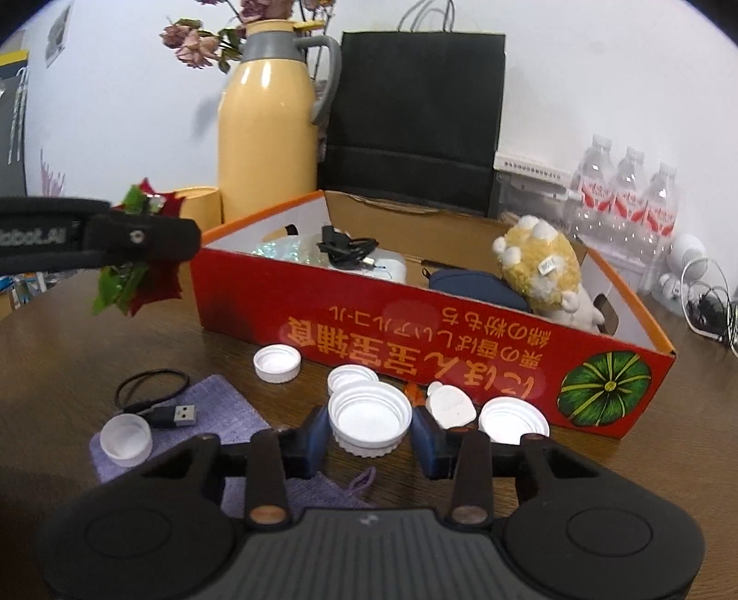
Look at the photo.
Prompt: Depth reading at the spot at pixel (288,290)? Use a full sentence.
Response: The camera is separated from the spot at pixel (288,290) by 20.1cm.

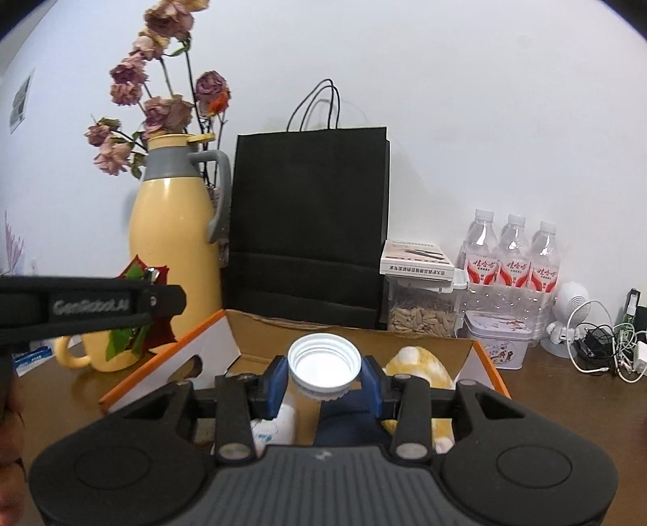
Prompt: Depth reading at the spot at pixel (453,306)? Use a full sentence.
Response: The camera is separated from the spot at pixel (453,306) by 40.1cm.

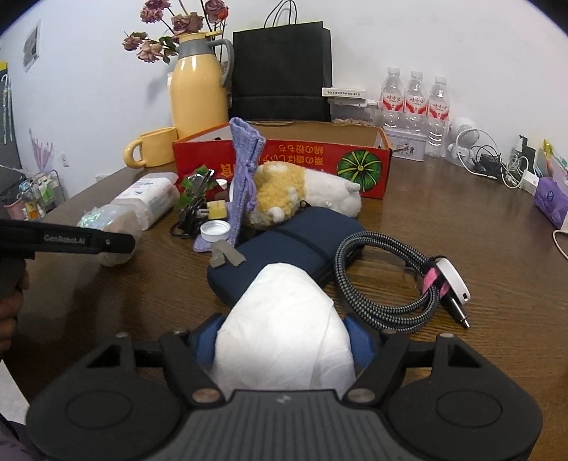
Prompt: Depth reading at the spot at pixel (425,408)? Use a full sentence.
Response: The camera is separated from the spot at pixel (425,408) by 4.7cm.

